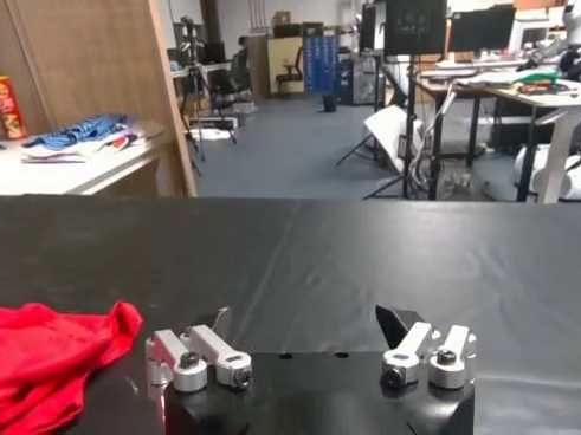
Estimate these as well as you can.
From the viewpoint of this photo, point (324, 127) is 4.84 meters away.
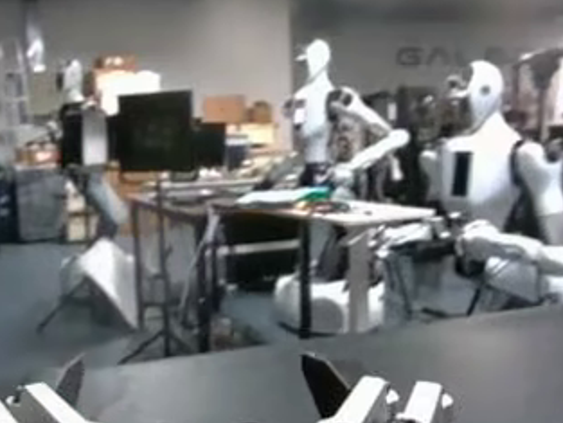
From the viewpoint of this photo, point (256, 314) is 3.50 meters away.
